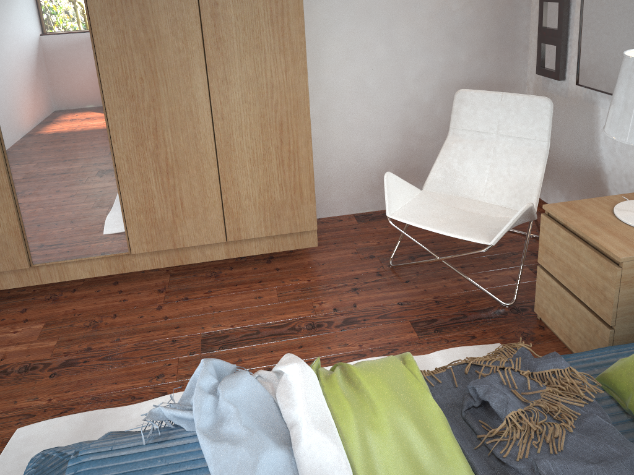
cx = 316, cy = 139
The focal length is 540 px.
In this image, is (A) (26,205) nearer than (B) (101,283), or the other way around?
(A) (26,205)

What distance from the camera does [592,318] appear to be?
1.86 meters

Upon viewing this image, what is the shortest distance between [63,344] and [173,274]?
2.03 ft

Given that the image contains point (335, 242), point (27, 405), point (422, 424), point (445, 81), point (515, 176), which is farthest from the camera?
point (445, 81)

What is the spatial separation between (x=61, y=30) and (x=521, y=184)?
2.15 metres

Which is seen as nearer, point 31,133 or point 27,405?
point 27,405

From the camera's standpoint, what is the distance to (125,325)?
2.36 m

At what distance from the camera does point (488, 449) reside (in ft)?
4.14

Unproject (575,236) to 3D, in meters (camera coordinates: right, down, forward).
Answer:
(0.92, 0.34, 1.92)

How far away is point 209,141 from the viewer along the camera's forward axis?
2416 millimetres

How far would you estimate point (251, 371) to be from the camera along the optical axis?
204 centimetres

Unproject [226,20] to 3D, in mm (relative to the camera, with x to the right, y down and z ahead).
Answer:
(-383, -505, 2281)

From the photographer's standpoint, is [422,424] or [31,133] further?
[31,133]

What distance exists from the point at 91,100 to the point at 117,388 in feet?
3.76

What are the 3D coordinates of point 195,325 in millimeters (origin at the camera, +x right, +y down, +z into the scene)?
(-526, 802, 2334)

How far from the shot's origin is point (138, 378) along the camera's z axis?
2.04 metres

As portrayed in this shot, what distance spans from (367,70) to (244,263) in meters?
1.26

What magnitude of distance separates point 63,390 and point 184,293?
2.23ft

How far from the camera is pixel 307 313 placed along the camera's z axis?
2.36 m

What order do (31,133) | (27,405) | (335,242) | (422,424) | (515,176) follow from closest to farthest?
(422,424) < (27,405) < (31,133) < (515,176) < (335,242)

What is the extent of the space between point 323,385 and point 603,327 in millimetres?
1015

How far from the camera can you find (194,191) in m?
2.47

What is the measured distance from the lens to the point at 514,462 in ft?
3.84
